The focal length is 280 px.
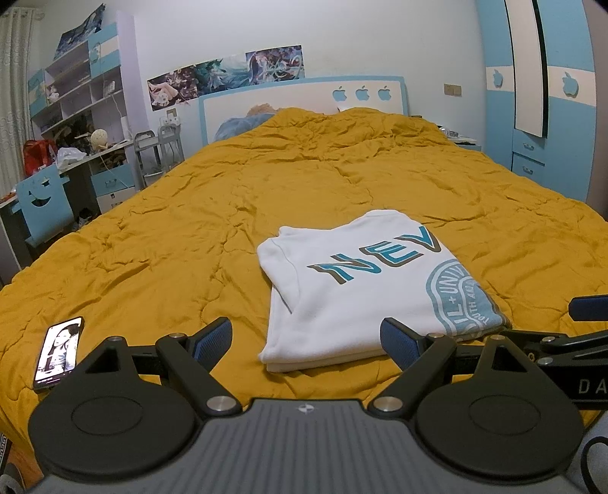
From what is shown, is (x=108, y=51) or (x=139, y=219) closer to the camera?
(x=139, y=219)

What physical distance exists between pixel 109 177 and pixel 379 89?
6.934 feet

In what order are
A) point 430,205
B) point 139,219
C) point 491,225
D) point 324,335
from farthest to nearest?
point 139,219 > point 430,205 > point 491,225 > point 324,335

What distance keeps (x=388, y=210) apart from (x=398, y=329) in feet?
1.334

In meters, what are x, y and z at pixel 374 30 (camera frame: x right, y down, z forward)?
(0.516, -1.667, 1.563)

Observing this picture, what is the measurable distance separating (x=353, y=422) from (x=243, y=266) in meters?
0.391

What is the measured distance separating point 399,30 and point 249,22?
113.4 centimetres

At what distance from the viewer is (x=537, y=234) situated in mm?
373

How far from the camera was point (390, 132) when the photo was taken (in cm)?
137.3

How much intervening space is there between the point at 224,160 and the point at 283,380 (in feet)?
3.833

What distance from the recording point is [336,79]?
174.9cm

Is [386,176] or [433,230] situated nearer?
[433,230]

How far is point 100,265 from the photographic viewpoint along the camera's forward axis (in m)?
0.484

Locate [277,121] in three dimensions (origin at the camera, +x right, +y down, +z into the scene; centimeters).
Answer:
(-16.4, -78.2, 151.8)

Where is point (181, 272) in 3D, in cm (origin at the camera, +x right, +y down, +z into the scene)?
(-20.1, 2.9, 42.6)

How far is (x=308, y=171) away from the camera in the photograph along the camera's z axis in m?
0.928

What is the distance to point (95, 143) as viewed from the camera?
59.35 inches

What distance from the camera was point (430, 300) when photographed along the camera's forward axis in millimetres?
258

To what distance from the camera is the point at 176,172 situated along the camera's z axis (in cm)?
105.7

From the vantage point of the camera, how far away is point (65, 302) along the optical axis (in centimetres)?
36.5

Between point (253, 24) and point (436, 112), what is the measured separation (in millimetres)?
1566

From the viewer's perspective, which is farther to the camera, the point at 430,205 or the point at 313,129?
the point at 313,129

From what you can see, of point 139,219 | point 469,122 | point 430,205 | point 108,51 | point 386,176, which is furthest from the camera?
point 469,122
